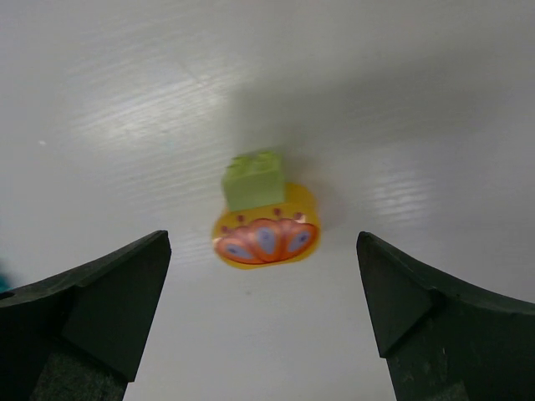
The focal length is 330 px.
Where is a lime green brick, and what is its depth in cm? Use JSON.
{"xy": [253, 180], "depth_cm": 17.4}
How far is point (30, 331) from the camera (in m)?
0.07
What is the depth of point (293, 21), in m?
0.17
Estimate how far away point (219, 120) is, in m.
0.19
